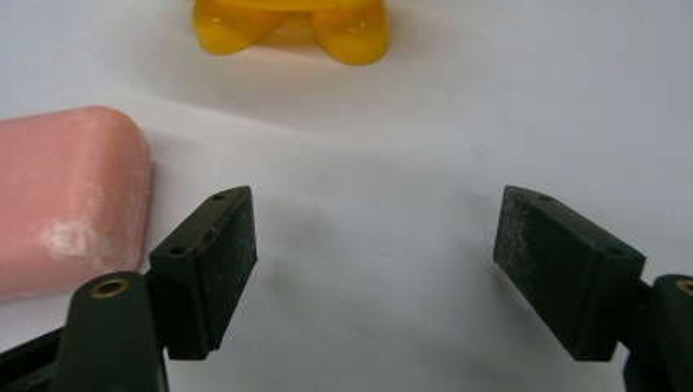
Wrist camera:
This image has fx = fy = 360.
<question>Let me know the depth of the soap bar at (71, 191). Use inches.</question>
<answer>The camera is 3.8 inches from the soap bar at (71, 191).</answer>
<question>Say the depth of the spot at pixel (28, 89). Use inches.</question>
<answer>The depth is 6.1 inches.</answer>
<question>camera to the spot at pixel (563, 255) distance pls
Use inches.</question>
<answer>It's 2.8 inches away.</answer>
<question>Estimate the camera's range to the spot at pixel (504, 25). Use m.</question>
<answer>Looks like 0.160 metres.</answer>
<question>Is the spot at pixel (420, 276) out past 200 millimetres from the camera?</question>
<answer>no</answer>
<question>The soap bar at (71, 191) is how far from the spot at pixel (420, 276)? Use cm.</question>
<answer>Roughly 10.2 centimetres in a straight line.</answer>
